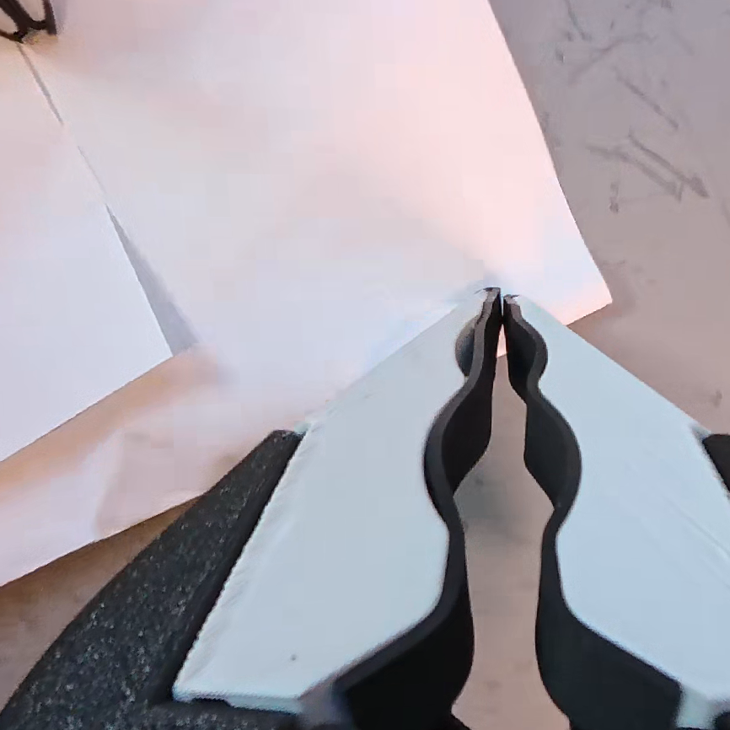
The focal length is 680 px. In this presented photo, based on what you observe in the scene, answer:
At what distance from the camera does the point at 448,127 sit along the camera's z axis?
154 mm

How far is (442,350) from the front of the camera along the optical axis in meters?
0.12

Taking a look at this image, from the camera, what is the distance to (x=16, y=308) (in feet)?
0.58

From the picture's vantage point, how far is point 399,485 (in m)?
0.09

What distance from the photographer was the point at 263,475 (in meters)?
0.09

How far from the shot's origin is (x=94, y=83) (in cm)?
17.0
